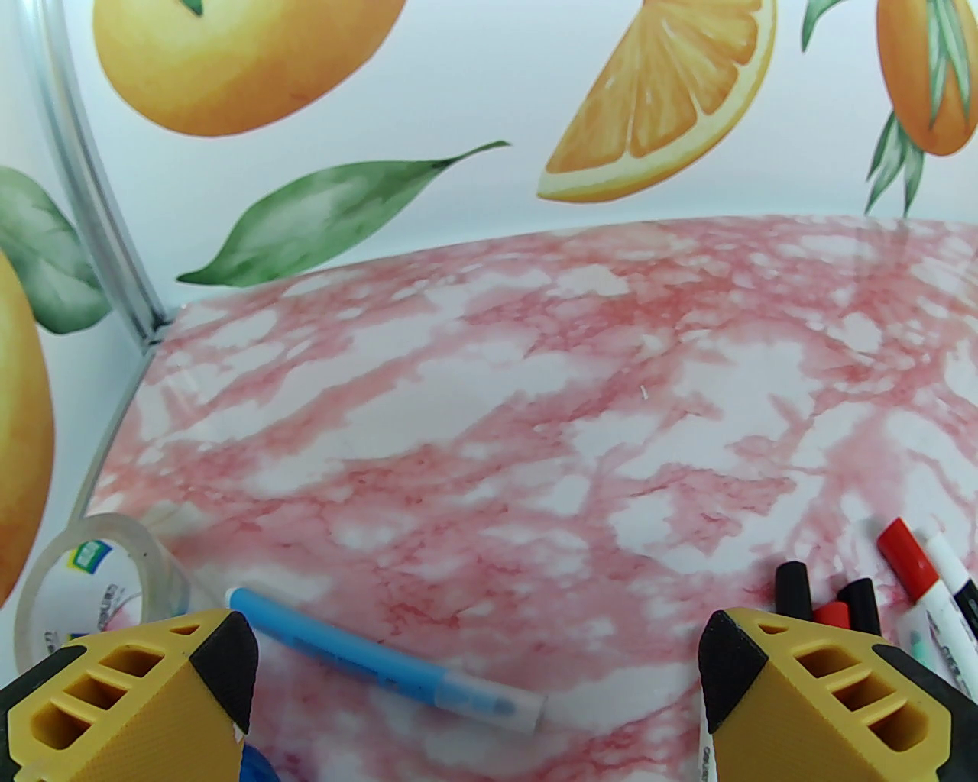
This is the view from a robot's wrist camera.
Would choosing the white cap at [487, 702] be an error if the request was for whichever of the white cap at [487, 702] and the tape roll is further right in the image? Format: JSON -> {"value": "no"}
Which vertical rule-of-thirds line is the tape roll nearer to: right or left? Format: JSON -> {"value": "left"}
